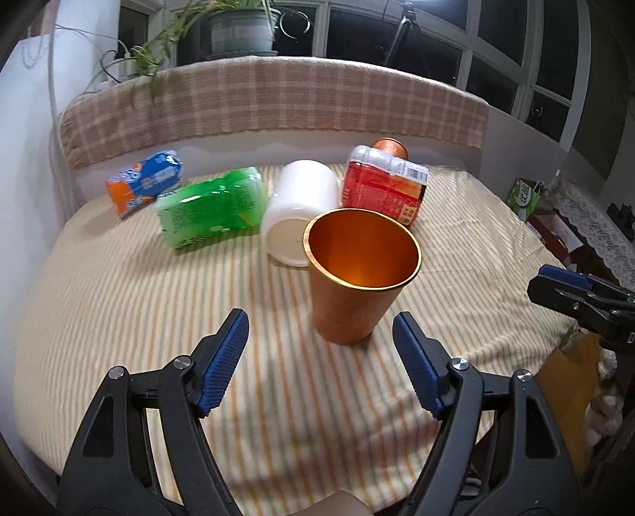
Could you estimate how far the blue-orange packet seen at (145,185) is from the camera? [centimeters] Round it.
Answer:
27
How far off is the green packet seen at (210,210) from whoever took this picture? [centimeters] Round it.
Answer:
22
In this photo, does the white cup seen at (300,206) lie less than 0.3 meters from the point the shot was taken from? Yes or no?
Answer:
yes
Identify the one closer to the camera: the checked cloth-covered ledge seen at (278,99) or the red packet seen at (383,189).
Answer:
red packet
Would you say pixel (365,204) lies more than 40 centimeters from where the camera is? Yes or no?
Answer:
no
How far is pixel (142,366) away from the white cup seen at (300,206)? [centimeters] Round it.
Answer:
19
